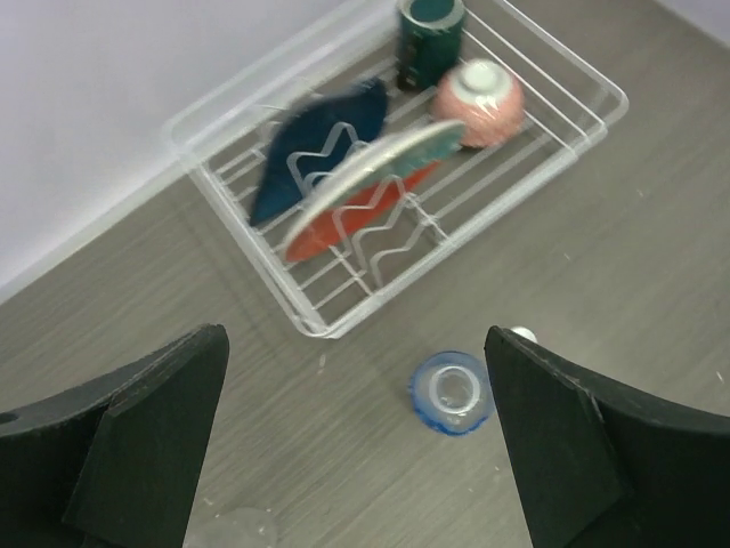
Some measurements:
quick check: the spot at (x=237, y=194) or the spot at (x=100, y=430) closer to cam?
Options: the spot at (x=100, y=430) | the spot at (x=237, y=194)
the spot at (x=100, y=430)
need distance the spot at (x=481, y=429) to the spot at (x=70, y=408)
Options: 45 centimetres | 24 centimetres | 6 centimetres | 12 centimetres
45 centimetres
is the spot at (x=574, y=271) nearer to camera compared to the spot at (x=70, y=408)
Options: No | Yes
No
How much distance separates the camera from the spot at (x=481, y=429)?
Options: 214 centimetres | 100 centimetres | 47 centimetres | 457 centimetres
47 centimetres
